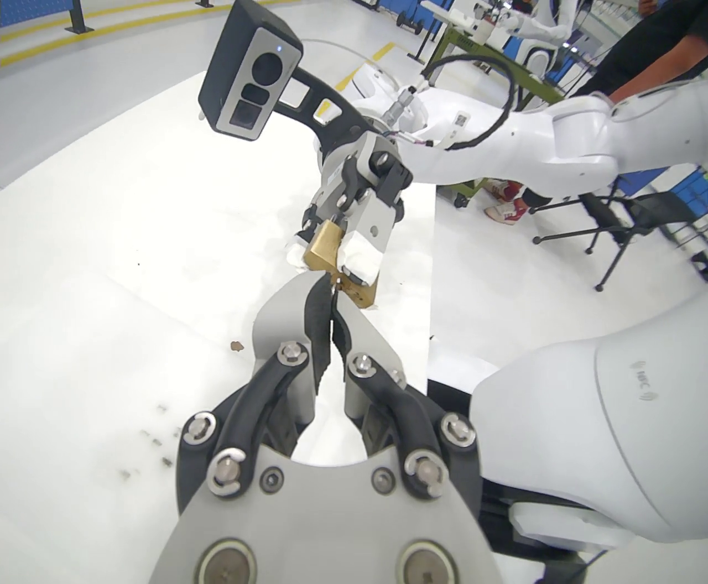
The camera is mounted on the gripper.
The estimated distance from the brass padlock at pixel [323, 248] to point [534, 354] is 0.365 m.
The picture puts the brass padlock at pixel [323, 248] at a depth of 0.134 m.
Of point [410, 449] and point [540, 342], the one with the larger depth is point [540, 342].
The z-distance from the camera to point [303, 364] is 0.081 m.
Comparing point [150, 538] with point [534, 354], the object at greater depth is point [534, 354].
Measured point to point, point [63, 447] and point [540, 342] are 1.898 m apart.
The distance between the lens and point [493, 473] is 0.331 m.
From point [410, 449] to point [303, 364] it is 0.037 m.
